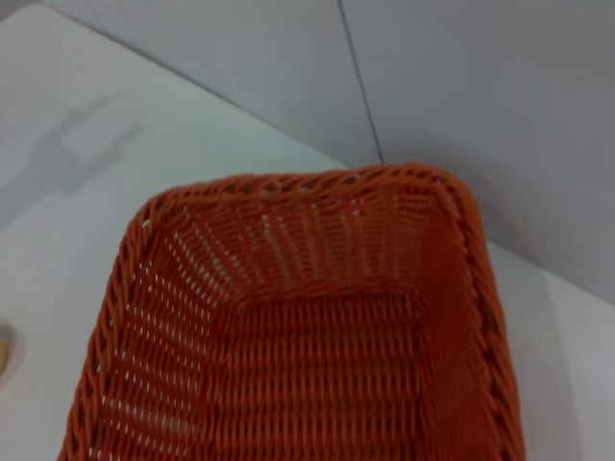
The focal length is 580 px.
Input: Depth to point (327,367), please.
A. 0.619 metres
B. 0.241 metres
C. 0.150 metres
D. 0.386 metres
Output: D. 0.386 metres
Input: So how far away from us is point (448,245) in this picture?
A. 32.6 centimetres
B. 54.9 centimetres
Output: A. 32.6 centimetres
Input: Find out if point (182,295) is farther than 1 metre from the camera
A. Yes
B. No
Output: B. No
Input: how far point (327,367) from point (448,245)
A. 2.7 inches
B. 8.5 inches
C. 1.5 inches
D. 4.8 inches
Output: D. 4.8 inches
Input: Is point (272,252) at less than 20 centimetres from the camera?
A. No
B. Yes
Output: A. No
